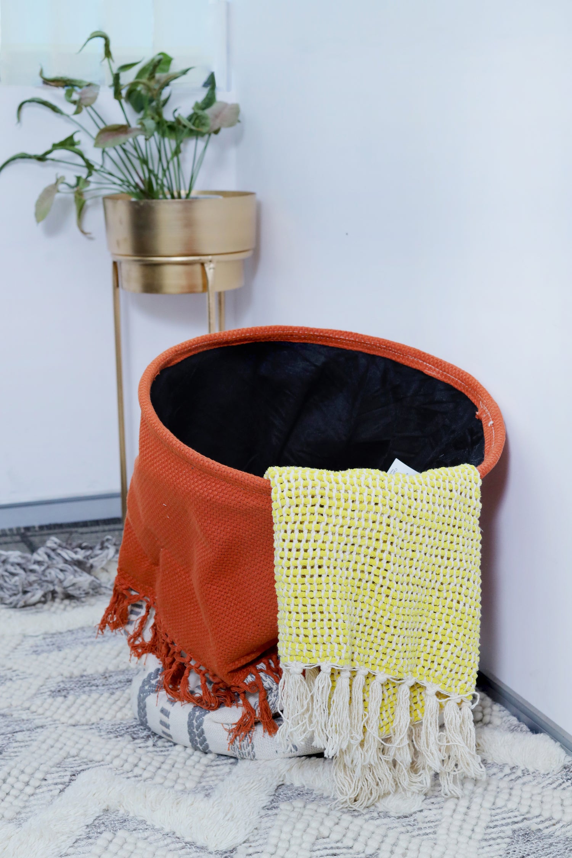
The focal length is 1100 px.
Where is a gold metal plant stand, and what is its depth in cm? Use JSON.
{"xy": [176, 260], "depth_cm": 183.0}
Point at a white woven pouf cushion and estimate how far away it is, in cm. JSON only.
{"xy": [203, 719], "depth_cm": 137.7}
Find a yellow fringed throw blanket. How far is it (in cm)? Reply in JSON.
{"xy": [379, 622], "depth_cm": 123.8}
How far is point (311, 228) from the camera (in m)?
1.839
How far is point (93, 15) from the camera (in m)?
1.941
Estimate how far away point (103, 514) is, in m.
2.181
